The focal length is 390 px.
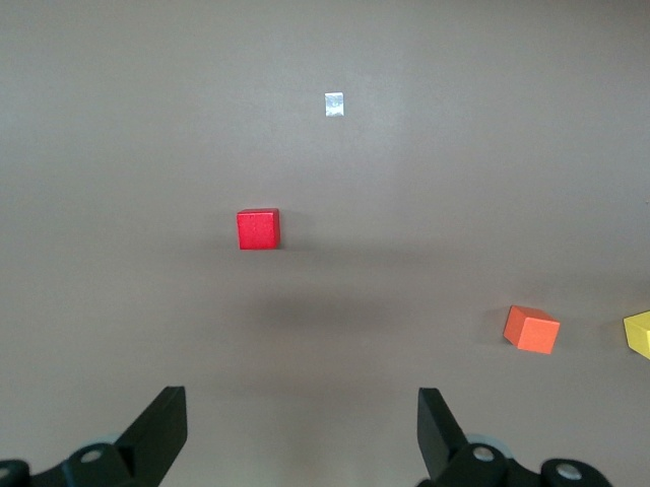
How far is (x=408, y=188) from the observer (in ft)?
1.82

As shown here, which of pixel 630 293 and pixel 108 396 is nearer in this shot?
pixel 630 293

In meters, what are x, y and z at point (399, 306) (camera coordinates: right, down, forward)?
(0.107, 0.089, 0.592)

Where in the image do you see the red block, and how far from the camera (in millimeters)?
(258,228), 517 millimeters

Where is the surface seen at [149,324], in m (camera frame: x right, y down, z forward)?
(-0.273, 0.117, 0.599)

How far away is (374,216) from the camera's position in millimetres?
563

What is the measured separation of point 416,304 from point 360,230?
0.14 meters

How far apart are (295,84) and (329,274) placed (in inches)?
10.56

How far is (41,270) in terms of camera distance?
58.2cm

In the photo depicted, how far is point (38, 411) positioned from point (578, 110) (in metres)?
0.93

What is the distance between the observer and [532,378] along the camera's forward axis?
24.27 inches

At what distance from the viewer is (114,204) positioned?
0.56 m

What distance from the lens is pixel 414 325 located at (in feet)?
1.96

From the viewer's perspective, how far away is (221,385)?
2.031 ft

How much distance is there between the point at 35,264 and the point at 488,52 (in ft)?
2.33

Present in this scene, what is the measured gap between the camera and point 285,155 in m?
0.55

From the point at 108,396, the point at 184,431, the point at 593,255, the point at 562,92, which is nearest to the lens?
the point at 184,431

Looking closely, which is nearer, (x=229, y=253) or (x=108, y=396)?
(x=229, y=253)
